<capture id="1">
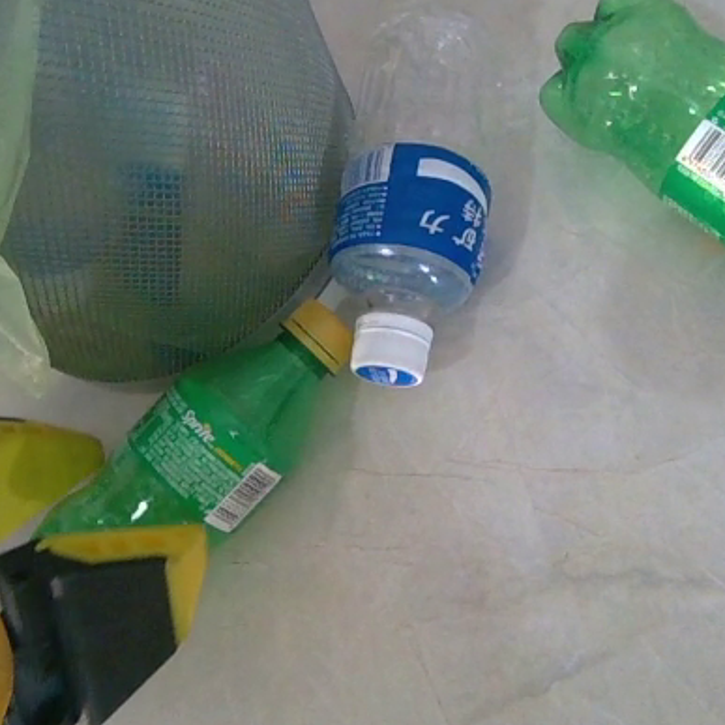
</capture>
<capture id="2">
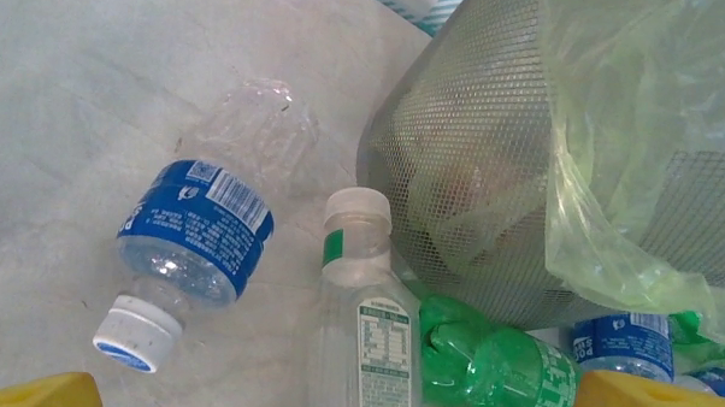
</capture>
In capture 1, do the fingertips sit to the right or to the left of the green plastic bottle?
right
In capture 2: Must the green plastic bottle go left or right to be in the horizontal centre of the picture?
left
